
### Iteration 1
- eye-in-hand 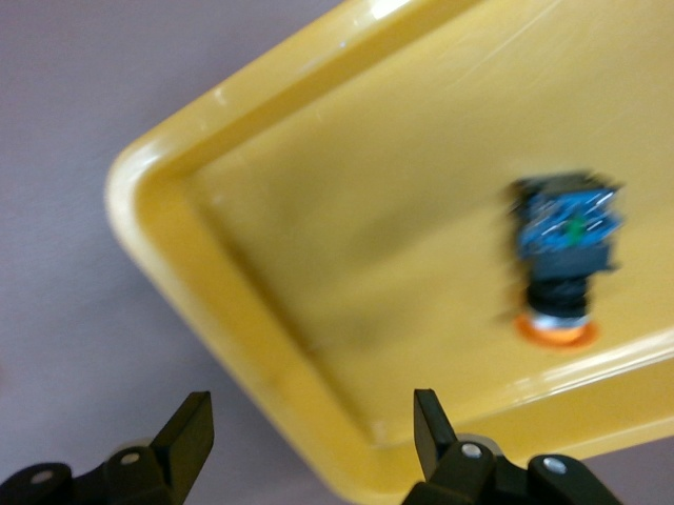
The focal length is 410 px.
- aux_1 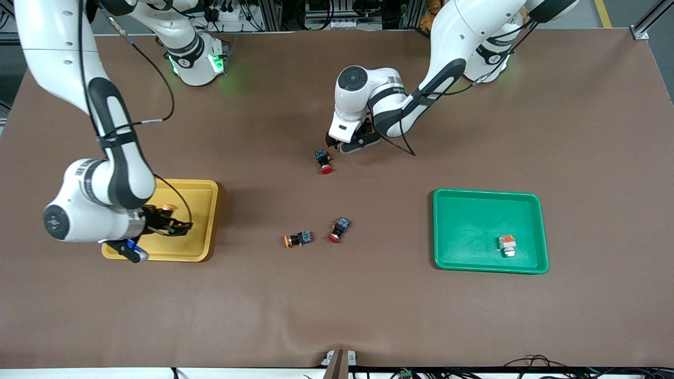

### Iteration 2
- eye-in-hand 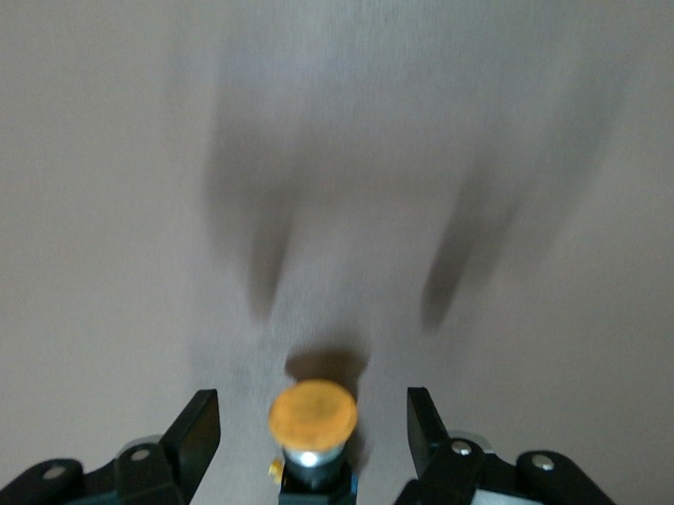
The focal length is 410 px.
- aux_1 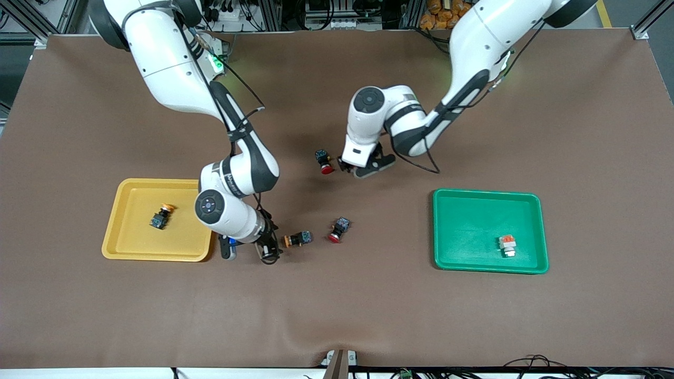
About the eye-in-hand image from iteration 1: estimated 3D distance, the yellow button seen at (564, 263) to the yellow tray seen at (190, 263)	6.8 in
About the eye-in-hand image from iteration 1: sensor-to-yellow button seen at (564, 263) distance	7.0 in
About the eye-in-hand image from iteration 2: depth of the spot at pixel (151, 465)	4.1 in
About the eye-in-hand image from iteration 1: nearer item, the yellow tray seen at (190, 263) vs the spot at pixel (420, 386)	the yellow tray seen at (190, 263)
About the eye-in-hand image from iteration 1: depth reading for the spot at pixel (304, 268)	8.7 in
